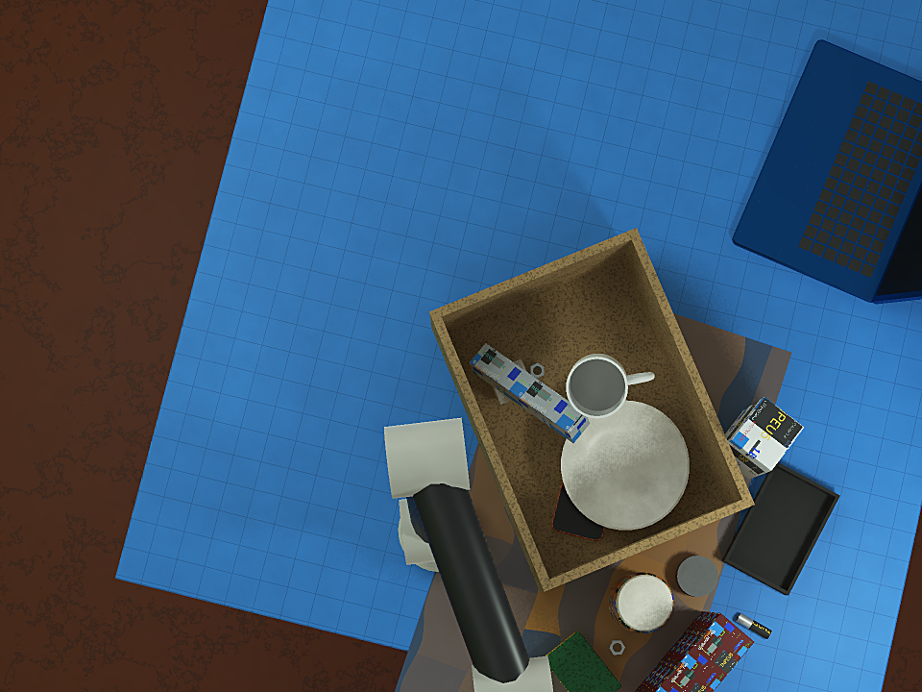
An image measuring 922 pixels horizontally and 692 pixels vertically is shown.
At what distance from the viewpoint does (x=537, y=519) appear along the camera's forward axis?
2.714 meters

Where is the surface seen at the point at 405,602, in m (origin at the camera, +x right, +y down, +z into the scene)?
(-0.077, 0.357, 2.704)

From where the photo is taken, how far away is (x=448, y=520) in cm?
230.1

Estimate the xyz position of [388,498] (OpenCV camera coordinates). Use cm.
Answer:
(-10.2, 21.4, 272.2)

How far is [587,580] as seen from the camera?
270.6 centimetres

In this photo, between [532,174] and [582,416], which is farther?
[532,174]

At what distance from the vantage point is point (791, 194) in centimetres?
276.1

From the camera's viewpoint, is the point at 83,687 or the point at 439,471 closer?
the point at 439,471

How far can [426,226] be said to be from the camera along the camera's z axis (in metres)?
2.770

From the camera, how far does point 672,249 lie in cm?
276.4

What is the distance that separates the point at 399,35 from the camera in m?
2.804

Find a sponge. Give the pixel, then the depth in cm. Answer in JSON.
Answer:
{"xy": [581, 667], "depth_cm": 265.9}

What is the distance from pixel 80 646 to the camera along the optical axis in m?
3.540

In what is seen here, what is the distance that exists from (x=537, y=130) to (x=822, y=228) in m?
0.430

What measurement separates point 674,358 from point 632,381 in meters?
0.117

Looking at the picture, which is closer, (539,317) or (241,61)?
(539,317)

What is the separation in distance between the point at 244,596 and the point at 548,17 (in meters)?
0.936

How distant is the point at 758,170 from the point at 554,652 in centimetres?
74.4
